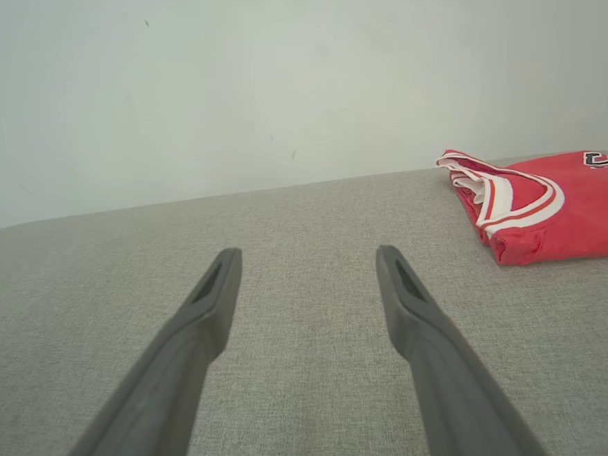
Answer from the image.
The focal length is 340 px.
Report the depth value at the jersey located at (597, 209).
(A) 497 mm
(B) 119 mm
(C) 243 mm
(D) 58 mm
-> (C)
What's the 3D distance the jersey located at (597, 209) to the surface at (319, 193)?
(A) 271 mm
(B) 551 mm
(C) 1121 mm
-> (A)
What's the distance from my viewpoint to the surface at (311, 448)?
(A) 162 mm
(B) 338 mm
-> (A)
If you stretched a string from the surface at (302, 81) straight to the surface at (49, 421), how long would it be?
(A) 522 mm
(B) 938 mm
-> (A)
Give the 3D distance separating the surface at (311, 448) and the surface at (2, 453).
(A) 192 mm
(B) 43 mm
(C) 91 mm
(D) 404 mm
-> (A)
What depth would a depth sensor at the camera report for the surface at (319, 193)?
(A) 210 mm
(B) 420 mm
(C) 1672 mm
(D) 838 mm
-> (B)
